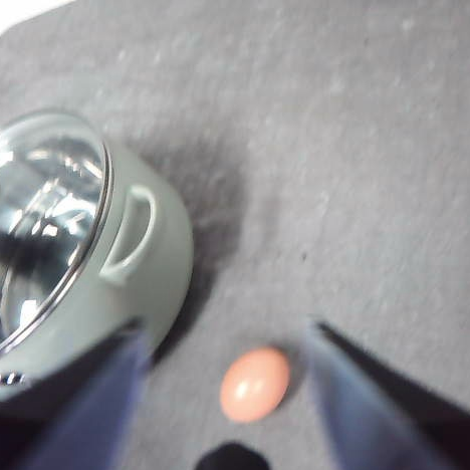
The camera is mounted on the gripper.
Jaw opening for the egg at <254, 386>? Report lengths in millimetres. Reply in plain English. Around 44 millimetres, I'd say.
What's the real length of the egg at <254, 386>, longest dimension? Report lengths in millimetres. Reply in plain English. Around 61 millimetres long.
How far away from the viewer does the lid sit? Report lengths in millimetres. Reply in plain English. The camera is 443 millimetres from the lid.
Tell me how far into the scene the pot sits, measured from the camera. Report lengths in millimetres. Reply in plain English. It's about 464 millimetres away.
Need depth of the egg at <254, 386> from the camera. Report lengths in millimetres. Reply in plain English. 322 millimetres from the camera.
